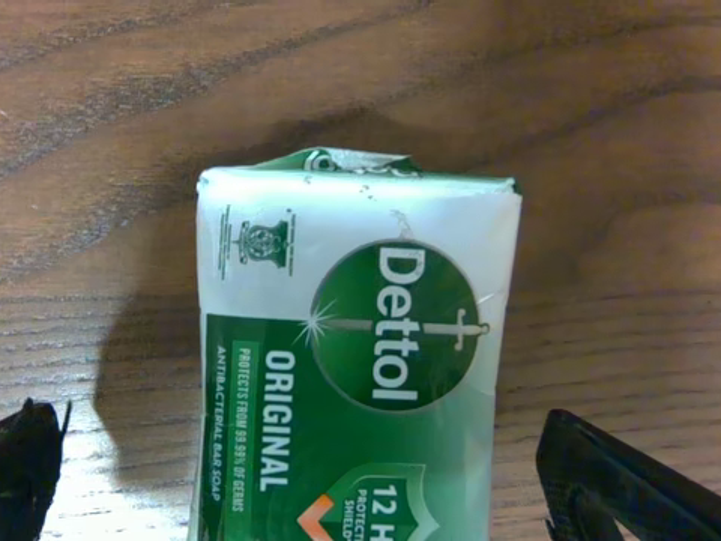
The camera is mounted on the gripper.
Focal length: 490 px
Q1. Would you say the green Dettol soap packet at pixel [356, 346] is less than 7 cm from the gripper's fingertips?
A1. yes

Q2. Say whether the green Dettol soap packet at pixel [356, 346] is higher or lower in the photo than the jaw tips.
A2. higher

